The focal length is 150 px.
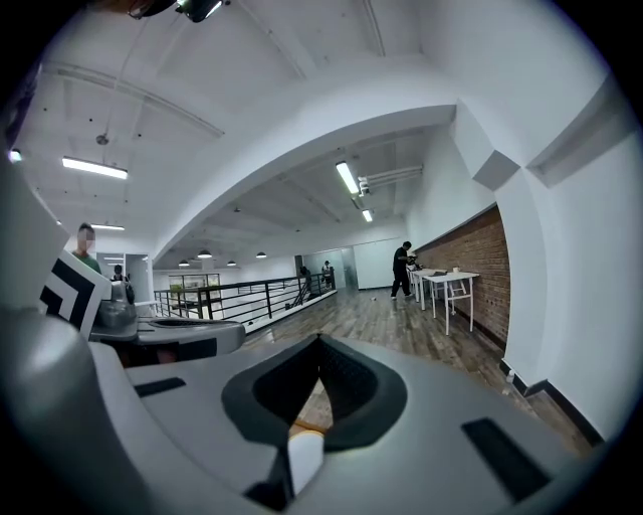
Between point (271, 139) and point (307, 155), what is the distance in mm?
468

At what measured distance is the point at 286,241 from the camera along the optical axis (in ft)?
17.632

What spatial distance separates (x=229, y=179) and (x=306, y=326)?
2.753 m

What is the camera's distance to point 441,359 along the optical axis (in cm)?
112.1

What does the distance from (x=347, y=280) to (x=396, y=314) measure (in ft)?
9.155

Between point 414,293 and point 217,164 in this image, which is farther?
point 414,293

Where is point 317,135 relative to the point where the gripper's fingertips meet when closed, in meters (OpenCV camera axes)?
(-0.017, -1.094, 0.936)

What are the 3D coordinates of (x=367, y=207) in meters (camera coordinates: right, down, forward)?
(1.550, -1.800, 4.810)

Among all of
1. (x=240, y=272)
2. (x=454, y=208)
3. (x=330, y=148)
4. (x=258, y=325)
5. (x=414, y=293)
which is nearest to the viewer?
(x=330, y=148)

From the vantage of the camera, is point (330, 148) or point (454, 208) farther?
point (454, 208)

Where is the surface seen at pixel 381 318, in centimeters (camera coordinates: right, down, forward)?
(117.3, 110.4, 274.1)

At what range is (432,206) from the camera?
240.6 cm

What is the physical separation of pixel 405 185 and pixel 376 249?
2481mm

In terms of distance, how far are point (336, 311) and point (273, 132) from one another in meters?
3.709

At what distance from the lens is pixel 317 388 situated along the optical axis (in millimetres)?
1128

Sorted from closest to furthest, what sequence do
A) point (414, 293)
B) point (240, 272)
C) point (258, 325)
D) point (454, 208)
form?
point (454, 208), point (258, 325), point (414, 293), point (240, 272)

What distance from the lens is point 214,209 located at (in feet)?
6.236

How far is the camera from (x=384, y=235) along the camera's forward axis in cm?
514.0

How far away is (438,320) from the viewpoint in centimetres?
200.8

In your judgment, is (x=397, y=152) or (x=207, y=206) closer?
(x=207, y=206)

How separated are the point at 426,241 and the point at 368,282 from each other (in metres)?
2.596

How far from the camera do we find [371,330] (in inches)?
89.23

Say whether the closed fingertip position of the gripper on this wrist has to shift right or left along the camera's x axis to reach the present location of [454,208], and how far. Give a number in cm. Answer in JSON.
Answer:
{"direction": "right", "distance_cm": 183.1}

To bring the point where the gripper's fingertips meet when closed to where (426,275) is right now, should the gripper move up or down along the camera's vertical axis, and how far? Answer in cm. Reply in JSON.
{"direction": "down", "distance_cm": 19.2}

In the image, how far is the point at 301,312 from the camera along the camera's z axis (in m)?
4.011

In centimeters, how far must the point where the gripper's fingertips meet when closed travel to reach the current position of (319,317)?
351.3

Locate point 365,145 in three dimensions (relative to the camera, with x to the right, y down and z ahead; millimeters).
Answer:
(729, -1911, 2094)
